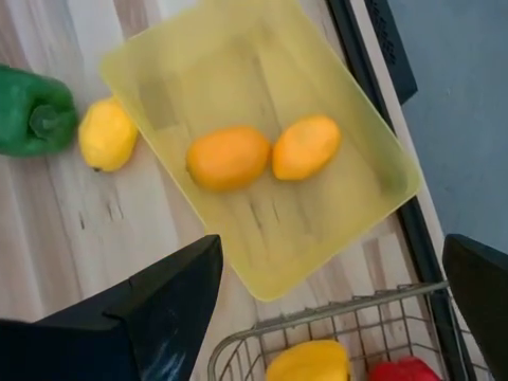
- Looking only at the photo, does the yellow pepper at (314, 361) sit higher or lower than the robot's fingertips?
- lower
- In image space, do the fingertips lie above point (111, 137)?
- no
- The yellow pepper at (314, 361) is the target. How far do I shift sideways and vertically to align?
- left by 1 millimetre and down by 170 millimetres
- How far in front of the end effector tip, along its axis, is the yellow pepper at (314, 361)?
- around 117 millimetres
